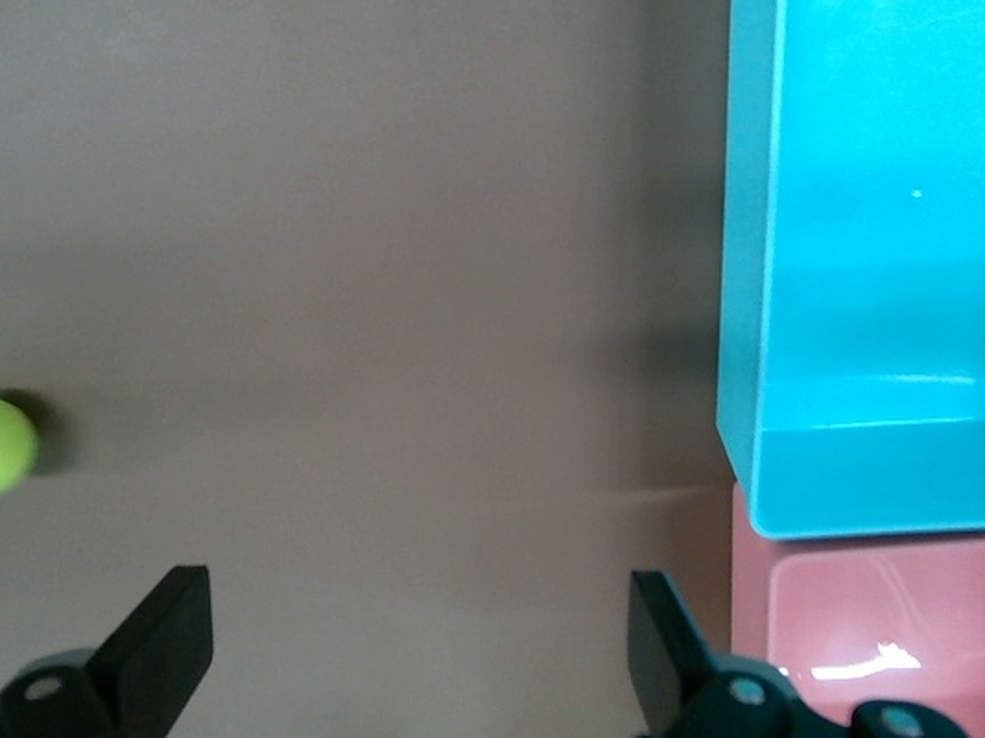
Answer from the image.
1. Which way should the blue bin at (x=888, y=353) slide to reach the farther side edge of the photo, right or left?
left
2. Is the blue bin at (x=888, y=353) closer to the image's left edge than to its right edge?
no
